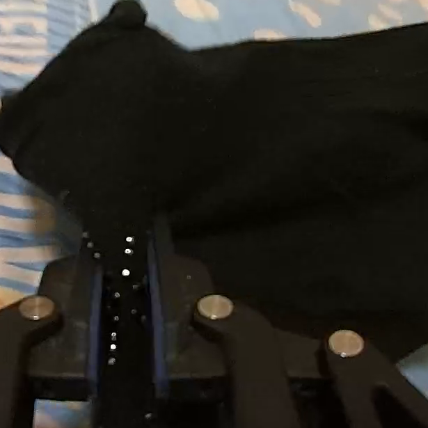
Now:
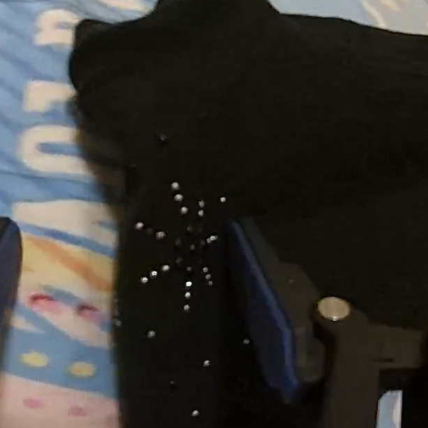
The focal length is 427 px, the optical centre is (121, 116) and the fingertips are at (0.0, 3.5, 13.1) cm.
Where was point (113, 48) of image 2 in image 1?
[28, 112]
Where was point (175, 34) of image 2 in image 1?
[72, 90]
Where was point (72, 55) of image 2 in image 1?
out of view
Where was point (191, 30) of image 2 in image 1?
[87, 84]
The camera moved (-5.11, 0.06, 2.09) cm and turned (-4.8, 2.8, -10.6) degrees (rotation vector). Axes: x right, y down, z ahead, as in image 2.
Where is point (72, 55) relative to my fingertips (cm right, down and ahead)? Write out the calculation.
Same point in image 1: out of view, so can't triangulate
Depth by eye ≈ 14.9 cm
Right of the camera = (x − centre x) × depth / focal length = (72 − 121) × 14.9 / 427 = -1.7 cm
Down from the camera = (y − centre y) × depth / focal length = (55 − 116) × 14.9 / 427 = -2.1 cm
From the fingertips = (right, down, depth) − fingertips = (-1.7, -2.1, 14.9) − (0.0, 3.5, 13.1) = (-1.7, -5.6, 1.8) cm
Would closing now pinch that exact spot? no
